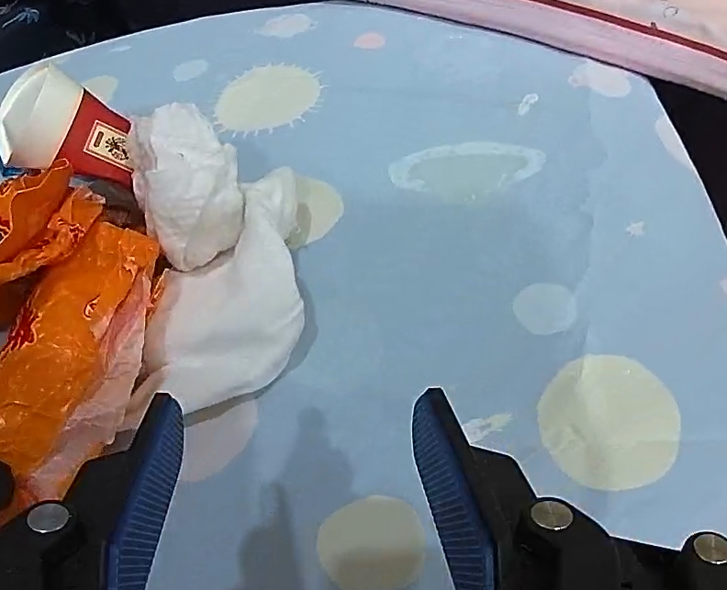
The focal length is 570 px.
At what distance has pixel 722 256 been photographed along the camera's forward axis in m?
0.214

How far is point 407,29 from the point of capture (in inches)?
13.00

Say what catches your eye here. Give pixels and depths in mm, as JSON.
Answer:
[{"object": "table", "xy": [478, 248], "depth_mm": 230}]

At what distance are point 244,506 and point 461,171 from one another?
17.1 centimetres

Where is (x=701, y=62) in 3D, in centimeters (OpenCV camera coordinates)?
(19.6, -12.6, 26.2)

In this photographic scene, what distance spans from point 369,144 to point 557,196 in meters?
0.095

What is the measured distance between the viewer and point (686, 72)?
27.1 cm

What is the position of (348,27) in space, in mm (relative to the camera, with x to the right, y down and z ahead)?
(-7, -173, 339)

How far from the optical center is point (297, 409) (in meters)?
0.199

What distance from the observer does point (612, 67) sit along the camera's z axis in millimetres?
294

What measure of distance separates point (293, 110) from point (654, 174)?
19.0 centimetres

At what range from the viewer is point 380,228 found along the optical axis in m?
0.242

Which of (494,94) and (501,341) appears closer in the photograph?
(501,341)

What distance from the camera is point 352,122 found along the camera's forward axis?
284mm

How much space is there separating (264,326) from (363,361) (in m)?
0.039

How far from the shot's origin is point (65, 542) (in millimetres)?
68

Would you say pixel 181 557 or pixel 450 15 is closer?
pixel 181 557

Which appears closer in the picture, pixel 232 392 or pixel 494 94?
pixel 232 392
